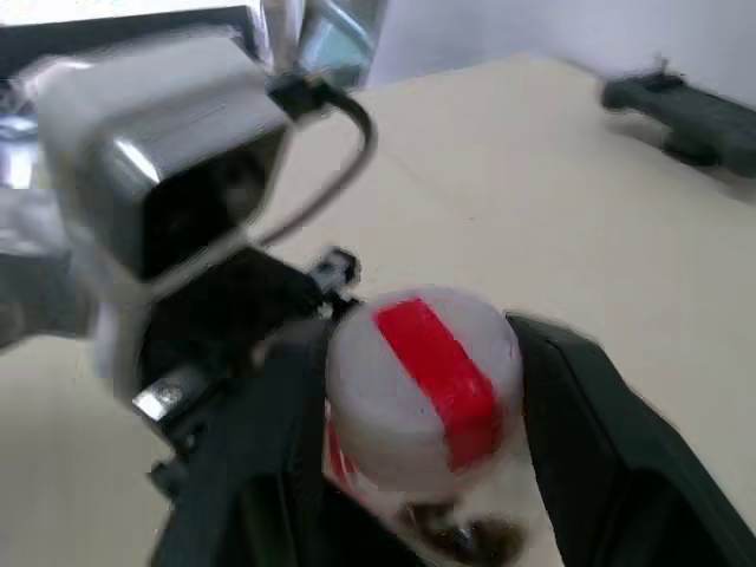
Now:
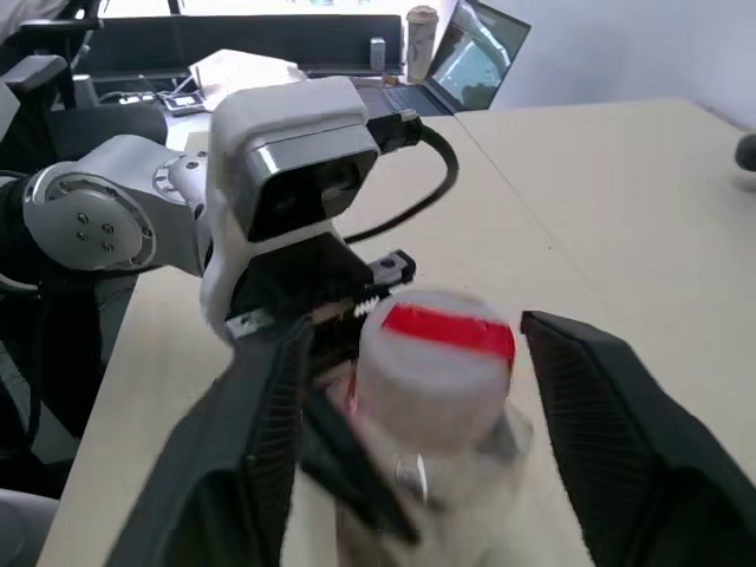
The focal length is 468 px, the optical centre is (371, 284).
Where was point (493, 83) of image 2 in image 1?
[358, 63]
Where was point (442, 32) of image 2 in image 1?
[301, 16]
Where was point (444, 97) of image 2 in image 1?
hidden
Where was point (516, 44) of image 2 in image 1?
[379, 19]
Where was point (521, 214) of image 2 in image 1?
[426, 189]
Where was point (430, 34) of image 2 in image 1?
[289, 19]
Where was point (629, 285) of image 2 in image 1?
[544, 241]
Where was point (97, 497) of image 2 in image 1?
out of view
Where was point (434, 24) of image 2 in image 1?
[290, 8]
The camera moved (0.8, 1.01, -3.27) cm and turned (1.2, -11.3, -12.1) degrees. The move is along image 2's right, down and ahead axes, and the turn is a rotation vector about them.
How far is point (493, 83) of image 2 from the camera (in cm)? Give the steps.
In image 1: (358, 63)
Lens distortion: small
With the camera's turn undone = (358, 63) rotated by (-1.2, 11.3, 12.1) degrees = (497, 82)
Disparity in x = 497 - 493 = 4 px, too small to triangulate
Estimated depth ≈ 93.7 cm
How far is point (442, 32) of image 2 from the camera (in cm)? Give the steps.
In image 1: (301, 16)
Lens distortion: small
With the camera's turn undone = (301, 16) rotated by (-1.2, 11.3, 12.1) degrees = (449, 29)
Disparity in x = 449 - 442 = 7 px, too small to triangulate
Estimated depth ≈ 111.8 cm
